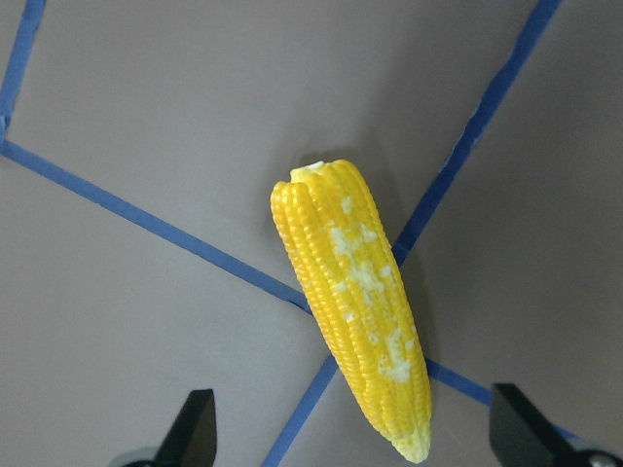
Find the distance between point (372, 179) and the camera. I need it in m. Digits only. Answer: 0.260
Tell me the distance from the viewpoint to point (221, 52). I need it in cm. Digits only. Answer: 24.8
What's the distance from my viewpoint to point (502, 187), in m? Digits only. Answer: 0.256
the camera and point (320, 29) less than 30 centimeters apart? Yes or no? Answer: yes
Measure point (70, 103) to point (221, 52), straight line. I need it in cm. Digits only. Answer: 9.5
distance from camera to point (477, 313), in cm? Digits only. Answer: 27.8
